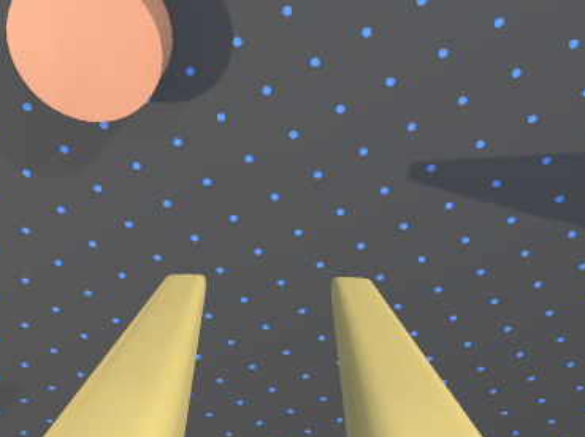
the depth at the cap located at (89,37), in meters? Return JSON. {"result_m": 0.130}
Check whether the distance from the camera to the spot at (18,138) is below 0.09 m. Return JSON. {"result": false}
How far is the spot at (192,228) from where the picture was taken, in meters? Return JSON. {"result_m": 0.179}
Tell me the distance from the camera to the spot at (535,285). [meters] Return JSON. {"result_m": 0.196}
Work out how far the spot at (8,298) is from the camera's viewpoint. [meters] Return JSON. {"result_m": 0.191}
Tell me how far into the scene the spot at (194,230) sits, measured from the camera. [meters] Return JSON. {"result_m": 0.179}
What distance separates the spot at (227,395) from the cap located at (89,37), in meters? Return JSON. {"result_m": 0.148}
